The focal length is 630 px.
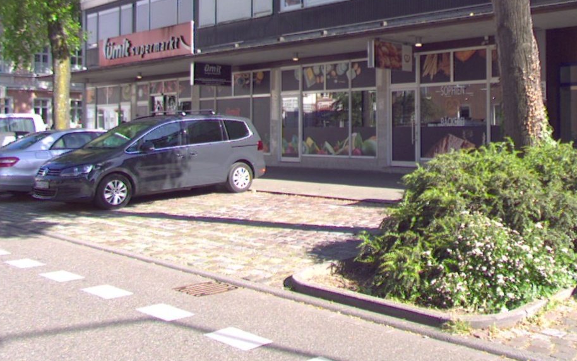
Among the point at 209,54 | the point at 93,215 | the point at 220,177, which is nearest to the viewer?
the point at 93,215

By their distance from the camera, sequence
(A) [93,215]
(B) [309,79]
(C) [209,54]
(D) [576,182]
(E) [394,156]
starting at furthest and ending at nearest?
(C) [209,54] → (B) [309,79] → (E) [394,156] → (A) [93,215] → (D) [576,182]

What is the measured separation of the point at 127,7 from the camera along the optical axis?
2754 cm

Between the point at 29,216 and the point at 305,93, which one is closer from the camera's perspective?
the point at 29,216

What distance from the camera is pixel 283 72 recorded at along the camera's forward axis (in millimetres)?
20207

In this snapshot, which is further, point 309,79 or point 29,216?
point 309,79

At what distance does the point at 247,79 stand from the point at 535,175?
16.5 metres

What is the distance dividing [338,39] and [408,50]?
1854 mm

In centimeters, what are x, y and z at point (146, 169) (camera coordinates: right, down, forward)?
(-270, -23, 1269)

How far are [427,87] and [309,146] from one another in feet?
15.7

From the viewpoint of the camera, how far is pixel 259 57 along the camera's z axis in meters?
19.1

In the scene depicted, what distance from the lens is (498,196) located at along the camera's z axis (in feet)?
20.0

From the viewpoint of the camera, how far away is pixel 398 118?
16.9 m

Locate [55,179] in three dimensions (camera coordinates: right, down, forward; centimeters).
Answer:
(-410, -5, 1200)

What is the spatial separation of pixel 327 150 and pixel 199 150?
6238 mm

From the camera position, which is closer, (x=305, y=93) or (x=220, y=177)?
(x=220, y=177)

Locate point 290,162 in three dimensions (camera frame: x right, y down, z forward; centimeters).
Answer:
(11, -57, 2011)

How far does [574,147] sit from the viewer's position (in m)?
6.31

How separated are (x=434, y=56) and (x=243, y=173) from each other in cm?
571

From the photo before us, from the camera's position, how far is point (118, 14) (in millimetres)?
28232

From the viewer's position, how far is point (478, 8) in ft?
48.0

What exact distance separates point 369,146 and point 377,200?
579 centimetres

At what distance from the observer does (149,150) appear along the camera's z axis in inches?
497
